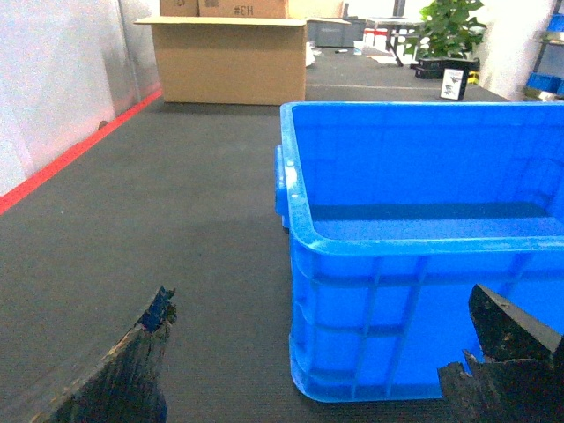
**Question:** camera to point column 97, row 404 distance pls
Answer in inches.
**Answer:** It's about 2.7 in away.

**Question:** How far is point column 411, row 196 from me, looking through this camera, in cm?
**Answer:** 56.1 cm or so.

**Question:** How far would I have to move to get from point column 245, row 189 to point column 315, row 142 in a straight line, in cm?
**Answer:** Straight line: 18.8 cm.

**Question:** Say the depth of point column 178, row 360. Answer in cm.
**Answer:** It's 33.5 cm away.

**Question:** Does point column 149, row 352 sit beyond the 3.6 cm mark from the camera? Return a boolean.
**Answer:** true

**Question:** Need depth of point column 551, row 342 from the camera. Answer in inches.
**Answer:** About 3.1 in.

